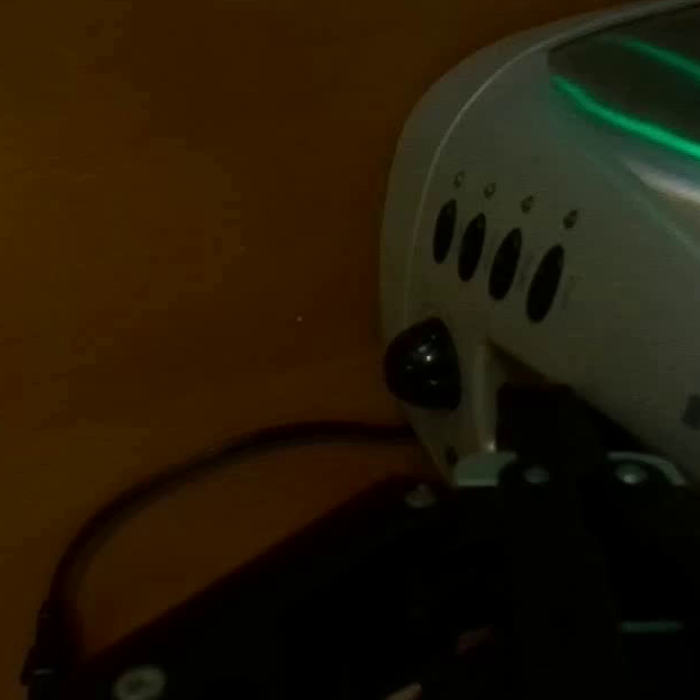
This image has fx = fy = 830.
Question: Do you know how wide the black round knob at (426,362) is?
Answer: 20mm

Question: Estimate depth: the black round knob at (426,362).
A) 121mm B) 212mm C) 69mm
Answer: B) 212mm

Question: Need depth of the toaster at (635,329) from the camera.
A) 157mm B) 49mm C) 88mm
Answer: A) 157mm

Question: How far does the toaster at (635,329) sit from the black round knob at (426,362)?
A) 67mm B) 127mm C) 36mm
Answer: A) 67mm

